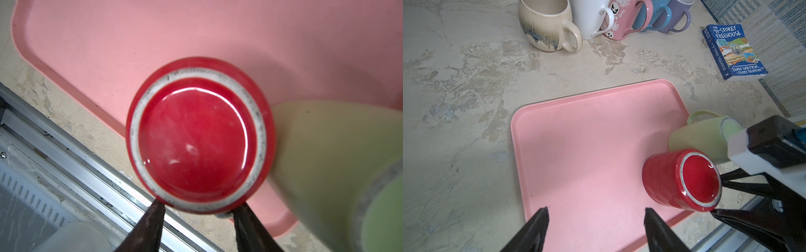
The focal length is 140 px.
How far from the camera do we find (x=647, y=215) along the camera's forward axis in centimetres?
8.8

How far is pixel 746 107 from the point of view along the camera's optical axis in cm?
41.8

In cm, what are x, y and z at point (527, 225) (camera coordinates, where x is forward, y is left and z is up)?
(7.4, 3.6, -5.1)

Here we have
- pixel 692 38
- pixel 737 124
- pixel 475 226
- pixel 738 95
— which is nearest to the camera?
pixel 475 226

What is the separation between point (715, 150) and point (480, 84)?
42.6 centimetres

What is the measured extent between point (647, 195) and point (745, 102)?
0.433 m

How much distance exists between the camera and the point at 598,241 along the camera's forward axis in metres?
0.223

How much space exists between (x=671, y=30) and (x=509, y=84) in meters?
0.469

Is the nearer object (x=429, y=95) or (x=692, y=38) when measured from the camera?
(x=429, y=95)

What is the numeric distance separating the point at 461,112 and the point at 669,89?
1.459 feet

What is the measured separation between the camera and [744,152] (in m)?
0.129

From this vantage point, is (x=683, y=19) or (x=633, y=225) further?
(x=683, y=19)

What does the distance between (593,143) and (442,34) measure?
0.365 m

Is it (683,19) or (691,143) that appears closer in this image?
(691,143)

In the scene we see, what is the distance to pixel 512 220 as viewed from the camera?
210 mm

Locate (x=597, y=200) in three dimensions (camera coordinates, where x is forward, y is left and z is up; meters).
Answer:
(0.242, -0.001, -0.126)

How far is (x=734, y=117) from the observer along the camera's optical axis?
1.286ft

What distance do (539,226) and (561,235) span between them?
172mm

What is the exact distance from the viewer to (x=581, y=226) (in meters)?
0.224

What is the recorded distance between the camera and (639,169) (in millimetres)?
277

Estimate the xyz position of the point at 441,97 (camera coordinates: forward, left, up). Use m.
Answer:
(0.244, 0.268, 0.039)

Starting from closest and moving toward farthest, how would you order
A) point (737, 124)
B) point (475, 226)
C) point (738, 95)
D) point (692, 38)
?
1. point (475, 226)
2. point (737, 124)
3. point (738, 95)
4. point (692, 38)

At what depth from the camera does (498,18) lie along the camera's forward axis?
32.4 cm
